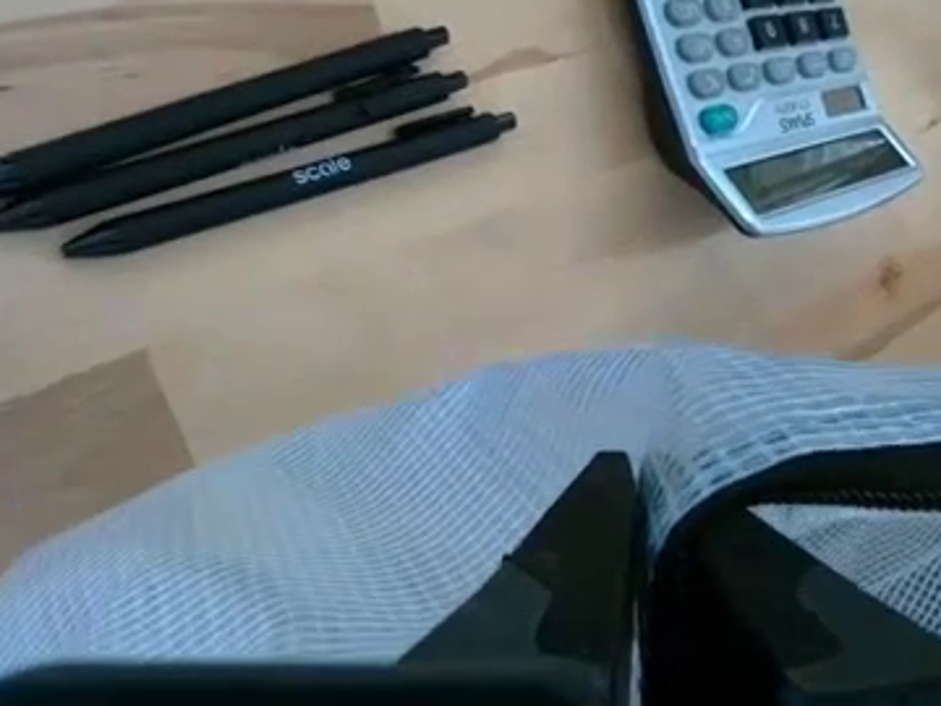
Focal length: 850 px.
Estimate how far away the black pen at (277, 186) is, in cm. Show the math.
True size ≈ 14.1 cm
Edges: (64, 252), (508, 115)
Apparent size = √((508 − 64)² + (252 − 115)²) = 465 px
Distance from the camera = focal length × true size / apparent size = 850 × 14.1 / 465 = 25.8 cm
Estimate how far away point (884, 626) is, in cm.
6.3
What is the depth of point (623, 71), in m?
0.32
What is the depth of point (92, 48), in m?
0.22
